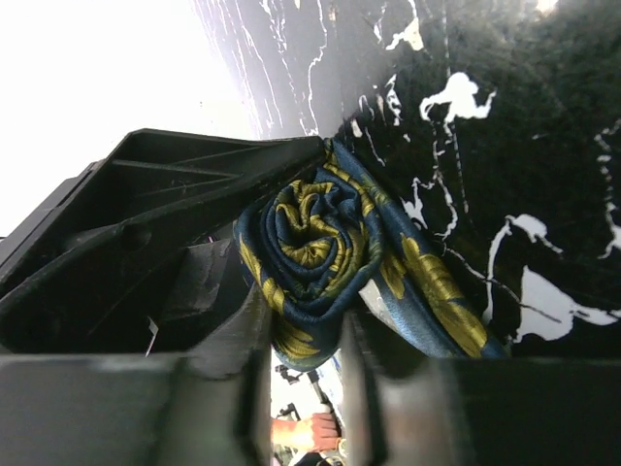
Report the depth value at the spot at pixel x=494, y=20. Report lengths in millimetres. It's roughly 63 millimeters from the lens.
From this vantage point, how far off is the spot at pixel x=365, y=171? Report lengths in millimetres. It's roughly 132 millimeters from the lens.
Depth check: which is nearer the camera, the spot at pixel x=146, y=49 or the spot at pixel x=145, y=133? The spot at pixel x=145, y=133 is in front.
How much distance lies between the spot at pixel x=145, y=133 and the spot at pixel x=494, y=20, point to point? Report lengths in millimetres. About 138 millimeters, straight-line.
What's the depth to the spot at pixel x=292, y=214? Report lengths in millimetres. About 133 millimeters from the camera.
